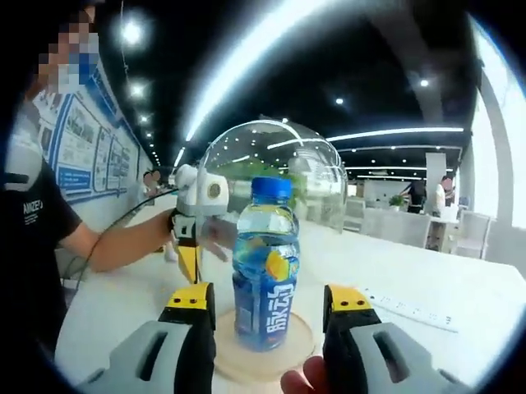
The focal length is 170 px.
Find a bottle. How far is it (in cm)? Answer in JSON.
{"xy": [267, 245], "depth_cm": 14.8}
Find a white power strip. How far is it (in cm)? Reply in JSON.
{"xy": [379, 299], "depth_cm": 27.9}
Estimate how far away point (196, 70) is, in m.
2.005
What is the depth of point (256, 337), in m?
0.155
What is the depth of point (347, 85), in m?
2.182
